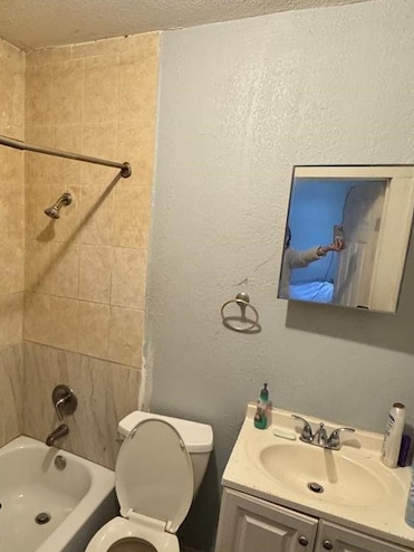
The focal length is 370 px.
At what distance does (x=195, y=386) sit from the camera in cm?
169

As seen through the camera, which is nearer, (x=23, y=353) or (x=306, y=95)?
(x=306, y=95)

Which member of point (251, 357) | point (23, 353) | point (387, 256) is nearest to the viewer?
point (387, 256)

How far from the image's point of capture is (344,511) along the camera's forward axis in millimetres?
1177

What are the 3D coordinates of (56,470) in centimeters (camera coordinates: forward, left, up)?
(191, 83, -106)

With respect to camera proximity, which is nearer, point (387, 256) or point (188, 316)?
point (387, 256)

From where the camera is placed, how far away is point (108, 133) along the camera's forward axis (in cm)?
168

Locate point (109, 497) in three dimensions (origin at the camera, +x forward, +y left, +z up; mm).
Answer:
(1708, 475, -1060)

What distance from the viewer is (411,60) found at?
1370 mm

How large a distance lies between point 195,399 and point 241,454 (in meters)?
0.39

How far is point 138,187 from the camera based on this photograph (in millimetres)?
1660

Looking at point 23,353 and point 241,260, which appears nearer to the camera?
point 241,260

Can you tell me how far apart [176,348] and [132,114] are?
1.06 meters

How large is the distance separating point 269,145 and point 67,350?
4.42 feet

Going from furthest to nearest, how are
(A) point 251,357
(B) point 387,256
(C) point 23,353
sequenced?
(C) point 23,353
(A) point 251,357
(B) point 387,256

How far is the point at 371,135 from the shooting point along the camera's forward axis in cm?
143

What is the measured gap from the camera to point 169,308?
1.69 metres

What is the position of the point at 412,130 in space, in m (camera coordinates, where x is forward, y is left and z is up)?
(1.39, -0.66, 0.48)

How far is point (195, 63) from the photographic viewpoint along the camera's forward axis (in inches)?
61.2

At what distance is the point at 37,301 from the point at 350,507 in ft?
5.26

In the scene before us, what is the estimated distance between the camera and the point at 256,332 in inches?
63.1

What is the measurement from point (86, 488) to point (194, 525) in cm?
57

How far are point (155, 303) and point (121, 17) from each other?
117 cm
